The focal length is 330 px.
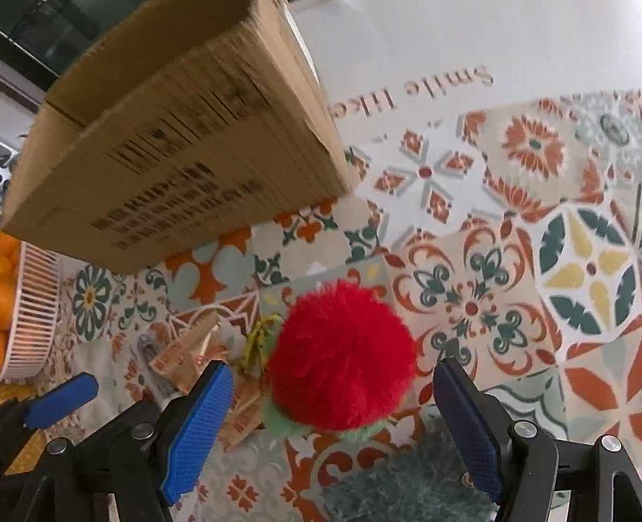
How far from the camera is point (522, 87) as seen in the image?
21.0 centimetres

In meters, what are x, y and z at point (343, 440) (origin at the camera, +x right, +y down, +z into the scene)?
(0.014, 0.113, 0.185)

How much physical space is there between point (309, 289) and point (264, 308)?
0.04 metres

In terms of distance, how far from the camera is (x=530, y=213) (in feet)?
0.61

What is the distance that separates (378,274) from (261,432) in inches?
5.37

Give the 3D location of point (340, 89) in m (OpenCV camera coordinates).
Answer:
(0.017, -0.154, 0.266)

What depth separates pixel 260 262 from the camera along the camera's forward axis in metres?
0.24

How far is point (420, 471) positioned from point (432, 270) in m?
0.12

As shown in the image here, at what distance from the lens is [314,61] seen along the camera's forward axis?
0.29m

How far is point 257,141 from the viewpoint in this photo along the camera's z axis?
0.511ft

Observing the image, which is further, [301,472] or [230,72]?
[301,472]

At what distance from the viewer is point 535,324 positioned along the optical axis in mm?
166

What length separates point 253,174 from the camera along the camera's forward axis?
0.597 feet

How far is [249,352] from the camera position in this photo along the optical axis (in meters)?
0.20

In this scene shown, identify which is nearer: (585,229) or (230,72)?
(230,72)

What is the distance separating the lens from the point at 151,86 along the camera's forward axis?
0.345 feet

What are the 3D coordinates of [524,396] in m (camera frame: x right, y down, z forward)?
(0.122, 0.080, 0.156)

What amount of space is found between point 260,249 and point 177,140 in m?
0.12

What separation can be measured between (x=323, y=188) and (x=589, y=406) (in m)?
0.23

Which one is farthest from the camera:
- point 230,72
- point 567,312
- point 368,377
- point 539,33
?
point 539,33

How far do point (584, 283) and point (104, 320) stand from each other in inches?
16.70

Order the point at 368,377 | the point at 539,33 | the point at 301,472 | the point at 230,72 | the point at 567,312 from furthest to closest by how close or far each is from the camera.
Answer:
1. the point at 539,33
2. the point at 301,472
3. the point at 567,312
4. the point at 368,377
5. the point at 230,72

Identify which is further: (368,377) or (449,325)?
(449,325)
